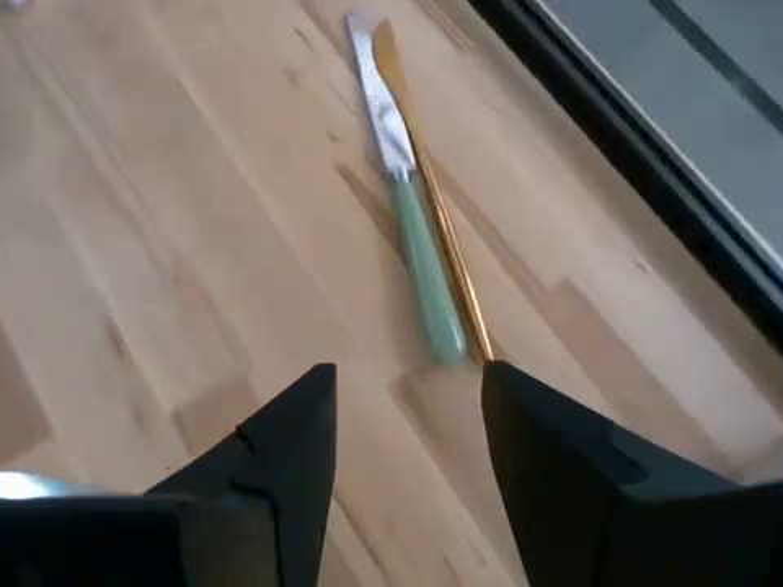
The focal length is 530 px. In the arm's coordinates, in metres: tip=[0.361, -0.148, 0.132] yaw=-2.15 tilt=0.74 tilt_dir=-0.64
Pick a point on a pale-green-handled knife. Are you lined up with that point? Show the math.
Pale-green-handled knife: at (405, 212)
Where the gripper would land, going straight down: (367, 451)
Error right in the image: about 0.019 m
Error up in the image: about 0.121 m
Image right, in the arm's axes = (cos(yaw), sin(yaw)) = (cos(-2.15), sin(-2.15)) = (-0.547, -0.837)
Image up, in the arm's axes = (-sin(yaw), cos(yaw)) = (0.837, -0.547)
Move = error right * image right + error up * image up = 0.019 * (-0.547, -0.837) + 0.121 * (0.837, -0.547) = (0.091, -0.082) m
New position = tip + move = (0.361, -0.148) + (0.091, -0.082) = (0.452, -0.230) m
Length of the move = sqrt(0.091^2 + (-0.082)^2) = 0.122 m
Lined up (within 0.02 m)? 0.122 >= 0.02, so no
